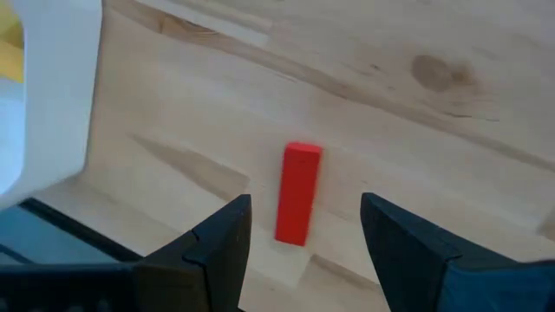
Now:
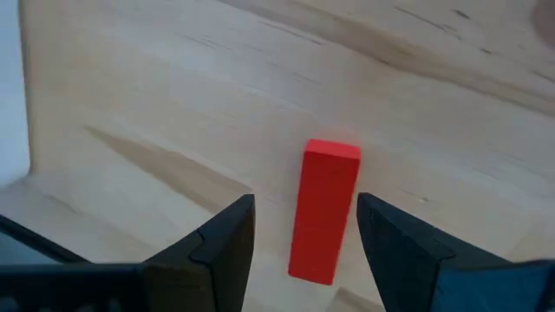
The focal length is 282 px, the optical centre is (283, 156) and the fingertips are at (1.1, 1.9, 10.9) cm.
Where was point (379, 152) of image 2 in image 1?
[334, 149]
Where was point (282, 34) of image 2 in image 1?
[272, 75]
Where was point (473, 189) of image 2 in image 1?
[395, 174]
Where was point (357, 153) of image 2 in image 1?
[319, 149]
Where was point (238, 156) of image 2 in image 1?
[239, 154]
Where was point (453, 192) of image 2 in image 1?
[383, 177]
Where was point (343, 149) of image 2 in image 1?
[311, 148]
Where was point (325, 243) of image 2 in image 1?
[299, 212]
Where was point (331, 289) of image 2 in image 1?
[305, 251]
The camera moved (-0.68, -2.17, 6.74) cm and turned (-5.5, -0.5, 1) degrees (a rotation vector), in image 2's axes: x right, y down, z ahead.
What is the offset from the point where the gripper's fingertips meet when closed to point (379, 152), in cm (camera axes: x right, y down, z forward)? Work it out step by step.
Match in image 1: (334, 149)
Lens distortion: small
Without the rotation = (334, 149) rotated by (5.5, 0.5, -1) degrees = (337, 121)
Parallax in x = 337 - 379 = -42 px
Pixels from centre = 337 - 283 = 54 px
Depth = (focal length * move right - pixels from centre * move ahead) / parallax = (282 * (-0.68) - 54 * 6.74) / (-42) = (-191.76 - 363.96) / (-42) = -555.72 / (-42) = 13.2 cm
Right of the camera = (x - centre x) * depth / focal length = (379 - 283) * 13.2 / 282 = 4.5 cm
Down from the camera = (y - centre y) * depth / focal length = (152 - 156) * 13.2 / 282 = -0.2 cm
From the fingertips = (right, down, depth) - fingertips = (4.5, -0.2, 13.2) - (1.1, 1.9, 10.9) = (3.4, -2.1, 2.3) cm
If I closed now, would that point be between the fingertips? no
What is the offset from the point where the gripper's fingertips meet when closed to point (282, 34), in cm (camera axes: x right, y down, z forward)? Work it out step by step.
Match in image 1: (272, 75)
Lens distortion: small, but the parallax is too slight for a reliable depth
Depth ≈ 12.0 cm
Right of the camera = (x - centre x) * depth / focal length = (282 - 283) * 12.0 / 282 = 0.0 cm
Down from the camera = (y - centre y) * depth / focal length = (34 - 156) * 12.0 / 282 = -5.2 cm
From the fingertips = (right, down, depth) - fingertips = (0.0, -5.2, 12.0) - (1.1, 1.9, 10.9) = (-1.1, -7.1, 1.1) cm
If I closed now, would that point be between the fingertips? no
